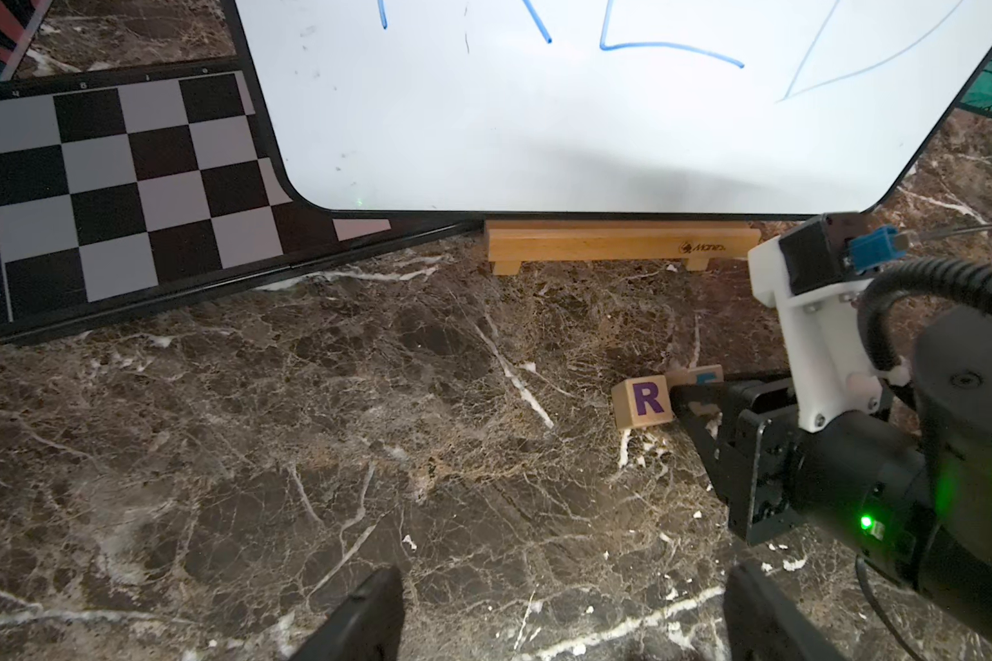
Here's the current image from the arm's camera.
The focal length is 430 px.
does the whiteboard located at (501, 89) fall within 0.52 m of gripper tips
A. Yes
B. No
A. Yes
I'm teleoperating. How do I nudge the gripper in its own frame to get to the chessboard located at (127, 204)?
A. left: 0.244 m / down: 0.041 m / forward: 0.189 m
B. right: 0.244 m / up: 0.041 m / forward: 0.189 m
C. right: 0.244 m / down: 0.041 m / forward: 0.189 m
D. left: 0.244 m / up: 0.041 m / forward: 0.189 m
D. left: 0.244 m / up: 0.041 m / forward: 0.189 m
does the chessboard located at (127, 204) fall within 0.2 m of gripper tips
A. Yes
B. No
B. No
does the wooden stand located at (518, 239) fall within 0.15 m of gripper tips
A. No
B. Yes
A. No
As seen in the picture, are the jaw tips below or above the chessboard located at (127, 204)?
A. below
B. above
A. below
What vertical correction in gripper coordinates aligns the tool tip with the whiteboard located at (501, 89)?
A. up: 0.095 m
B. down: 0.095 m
A. up: 0.095 m
